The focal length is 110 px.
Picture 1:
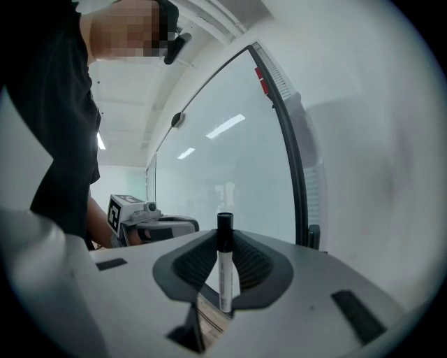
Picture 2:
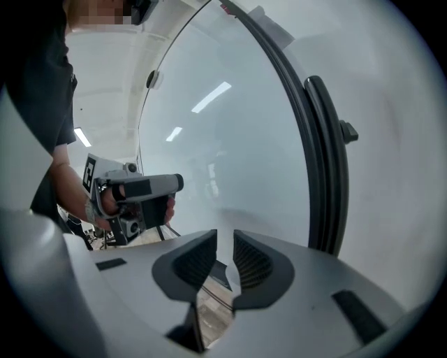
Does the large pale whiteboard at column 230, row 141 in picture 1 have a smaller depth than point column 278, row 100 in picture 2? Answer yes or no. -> No.
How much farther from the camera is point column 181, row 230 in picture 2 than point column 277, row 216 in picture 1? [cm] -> 19.8 centimetres.
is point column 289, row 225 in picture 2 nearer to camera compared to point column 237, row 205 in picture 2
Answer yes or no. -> Yes.
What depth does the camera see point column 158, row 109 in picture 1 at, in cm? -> About 241.4 centimetres.
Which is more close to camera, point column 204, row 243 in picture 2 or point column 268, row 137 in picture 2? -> Point column 204, row 243 in picture 2.
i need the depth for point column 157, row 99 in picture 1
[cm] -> About 206.1 centimetres.
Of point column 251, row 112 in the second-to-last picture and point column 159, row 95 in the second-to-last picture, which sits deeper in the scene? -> Point column 159, row 95 in the second-to-last picture.
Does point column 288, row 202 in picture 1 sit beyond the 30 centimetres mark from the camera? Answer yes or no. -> No.
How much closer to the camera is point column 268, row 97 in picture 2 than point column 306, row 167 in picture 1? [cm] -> 5.3 centimetres.
